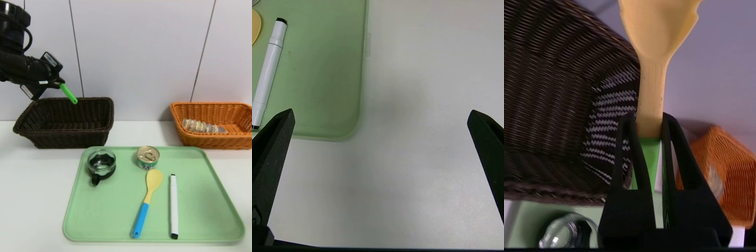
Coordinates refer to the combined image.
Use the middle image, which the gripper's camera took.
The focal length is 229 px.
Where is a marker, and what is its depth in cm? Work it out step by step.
Location: (268, 73)
Opposite edges: (253, 128), (282, 18)
Apparent span = sqrt((282 - 253)**2 + (128 - 18)**2) = 114 px
Real span ~ 15.4 cm
Depth = focal length * real span / apparent span = 229 * 15.4 / 114 = 30.9 cm
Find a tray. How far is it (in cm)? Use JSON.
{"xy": [330, 93], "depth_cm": 30.2}
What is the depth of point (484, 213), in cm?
26.3
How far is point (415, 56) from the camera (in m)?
0.289
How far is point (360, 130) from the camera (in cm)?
29.4
